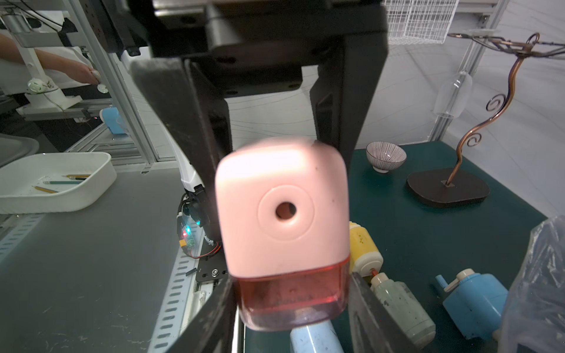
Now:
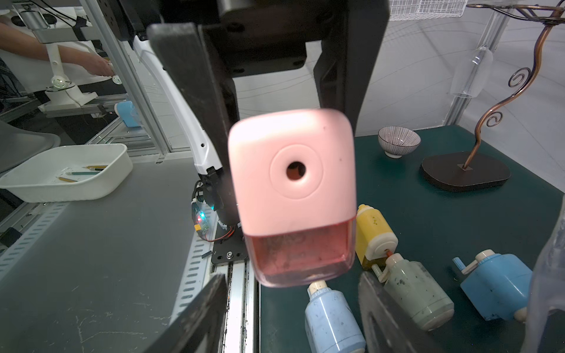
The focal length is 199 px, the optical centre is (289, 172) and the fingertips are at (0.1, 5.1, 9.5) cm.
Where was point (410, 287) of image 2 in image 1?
[393, 308]
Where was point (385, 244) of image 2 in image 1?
[371, 263]
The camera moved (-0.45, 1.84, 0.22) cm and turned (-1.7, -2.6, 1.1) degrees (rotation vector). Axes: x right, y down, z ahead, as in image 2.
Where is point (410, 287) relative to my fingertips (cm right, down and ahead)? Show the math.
In image 1: (393, 308)
Lens distortion: small, but non-square pixels can throw off triangulation
Depth by eye ≈ 26.6 cm
Right of the camera ≈ 16.1 cm
Down from the camera ≈ 14.4 cm
Offset = (right, down, depth) - fingertips = (16.1, 14.4, 26.6) - (0.1, 5.1, 9.5) = (16.0, 9.3, 17.1) cm
Would closing now pinch that exact spot? no
